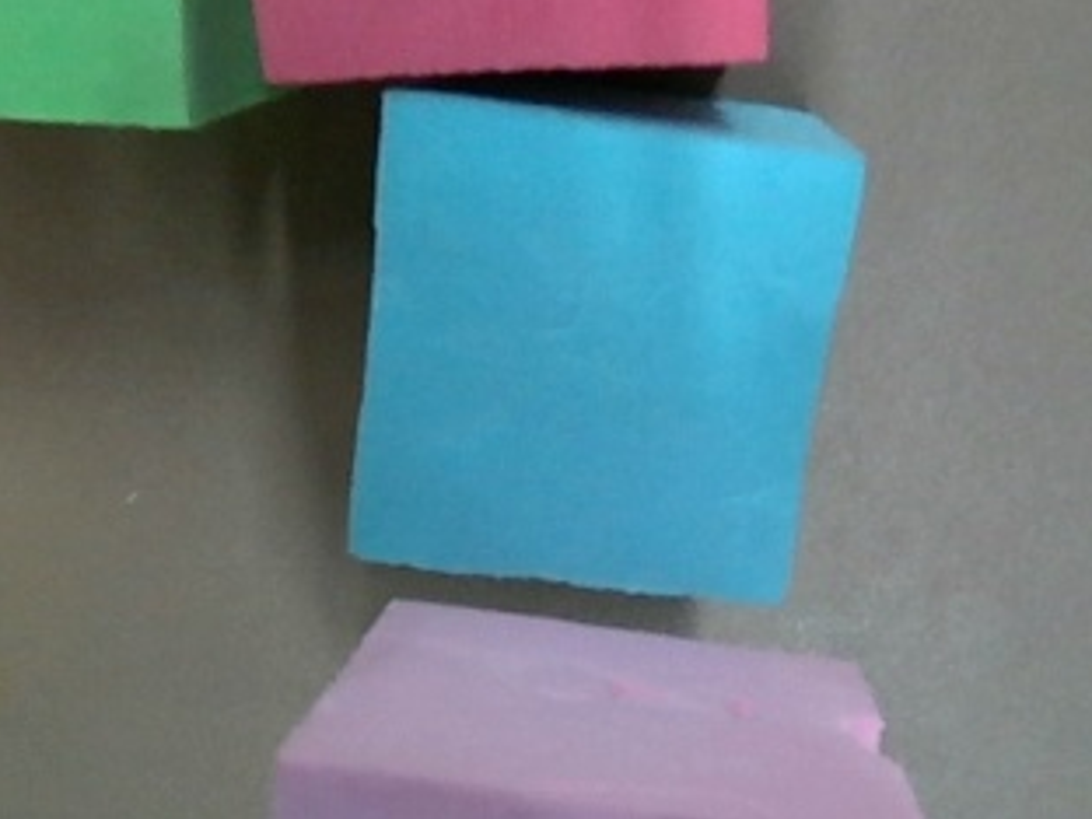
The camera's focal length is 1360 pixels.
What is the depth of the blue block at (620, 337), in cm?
17.2
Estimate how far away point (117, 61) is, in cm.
15.7
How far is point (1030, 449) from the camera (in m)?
0.239
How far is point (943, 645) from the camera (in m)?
0.252
